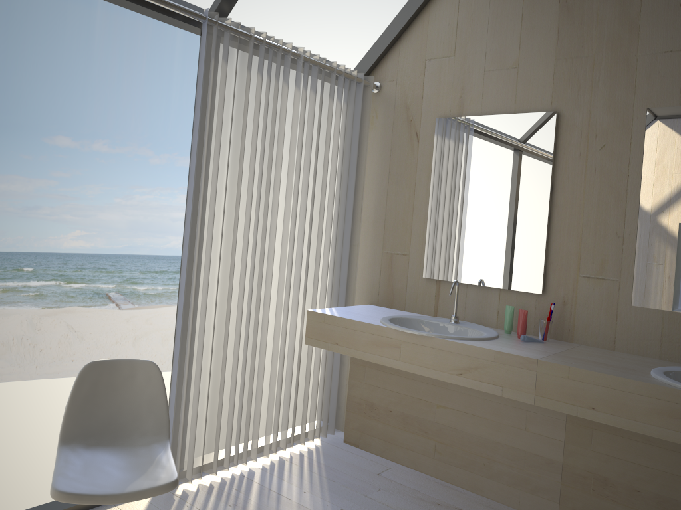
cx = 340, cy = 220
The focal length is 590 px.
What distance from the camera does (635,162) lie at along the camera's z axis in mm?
2573

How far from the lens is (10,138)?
1115 cm

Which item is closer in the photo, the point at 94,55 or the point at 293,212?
the point at 293,212

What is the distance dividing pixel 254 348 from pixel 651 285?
71.0 inches

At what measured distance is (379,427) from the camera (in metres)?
3.18

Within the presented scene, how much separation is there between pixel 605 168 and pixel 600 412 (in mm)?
1103

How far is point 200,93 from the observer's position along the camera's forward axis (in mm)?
2511

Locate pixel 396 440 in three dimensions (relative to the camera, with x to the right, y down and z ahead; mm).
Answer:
(293, 1167, 3105)

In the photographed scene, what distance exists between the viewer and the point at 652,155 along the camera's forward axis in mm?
2536

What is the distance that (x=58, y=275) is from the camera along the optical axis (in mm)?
11729

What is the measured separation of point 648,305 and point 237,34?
2150 mm

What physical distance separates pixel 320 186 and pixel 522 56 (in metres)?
1.22

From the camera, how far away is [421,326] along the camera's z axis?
2961mm

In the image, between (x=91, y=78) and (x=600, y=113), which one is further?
(x=91, y=78)

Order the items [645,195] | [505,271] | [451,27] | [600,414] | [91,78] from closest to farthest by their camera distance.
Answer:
[600,414] < [645,195] < [505,271] < [451,27] < [91,78]

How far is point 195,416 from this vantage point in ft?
8.52

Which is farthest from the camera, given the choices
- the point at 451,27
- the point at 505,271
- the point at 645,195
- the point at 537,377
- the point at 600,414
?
the point at 451,27

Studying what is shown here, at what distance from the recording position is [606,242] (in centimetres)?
263

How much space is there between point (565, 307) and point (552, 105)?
96 centimetres

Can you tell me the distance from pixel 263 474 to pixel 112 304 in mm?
10472

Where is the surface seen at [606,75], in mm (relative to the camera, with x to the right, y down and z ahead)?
(1208, -656, 2671)

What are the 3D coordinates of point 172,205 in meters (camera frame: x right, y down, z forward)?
(-3.67, -0.31, 12.87)
